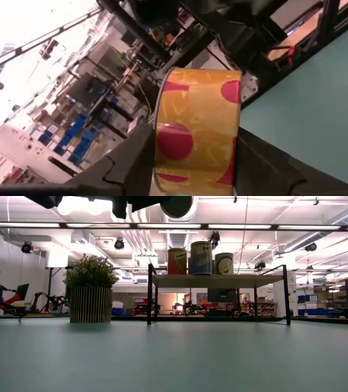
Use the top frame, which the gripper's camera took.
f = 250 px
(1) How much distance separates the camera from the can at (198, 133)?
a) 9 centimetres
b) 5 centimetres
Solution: a
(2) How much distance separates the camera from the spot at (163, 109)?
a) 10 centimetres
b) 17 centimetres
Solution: a
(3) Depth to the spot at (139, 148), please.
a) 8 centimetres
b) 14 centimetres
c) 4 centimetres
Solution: a
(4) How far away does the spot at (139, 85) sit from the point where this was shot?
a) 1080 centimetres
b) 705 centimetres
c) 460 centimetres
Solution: c
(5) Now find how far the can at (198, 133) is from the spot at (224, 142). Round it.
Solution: 1 centimetre
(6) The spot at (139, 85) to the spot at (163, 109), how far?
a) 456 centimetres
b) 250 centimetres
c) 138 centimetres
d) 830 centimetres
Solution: a
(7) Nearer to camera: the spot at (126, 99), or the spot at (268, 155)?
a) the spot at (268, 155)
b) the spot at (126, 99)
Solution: a
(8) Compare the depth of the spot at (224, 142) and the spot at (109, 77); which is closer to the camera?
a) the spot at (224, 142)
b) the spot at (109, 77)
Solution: a
